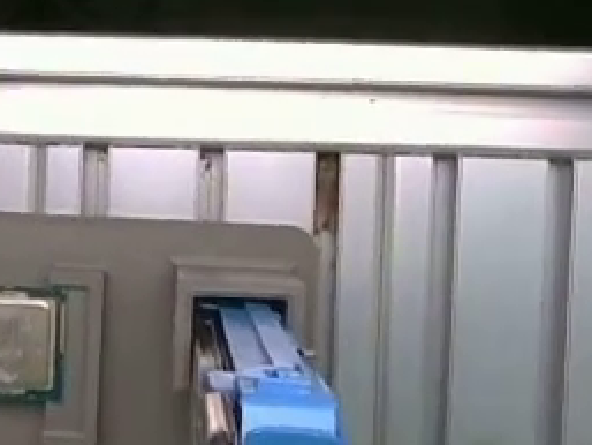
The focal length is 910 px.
Distance of the spot at pixel [14, 307] from the lens? Reply in plain English.
Answer: Depth: 0.286 m.
what is distance of the spot at pixel [141, 340] to the camera
Reply in plain English.
Answer: About 0.303 m.
Which is nearer to us in this shot, the spot at pixel [70, 164] or the spot at pixel [452, 14]? Reply in plain English.
Answer: Should be the spot at pixel [70, 164].
distance camera the spot at pixel [415, 323]
Reply in plain English.
Answer: The spot at pixel [415, 323] sits about 0.324 m away.
How far is the spot at pixel [102, 376] from where the picture was taken? Reply in plain English.
Answer: 0.302 m, roughly.
What's the distance to the spot at pixel [63, 310] from the camera position? Reply in plain English.
Answer: Somewhere near 0.290 m.
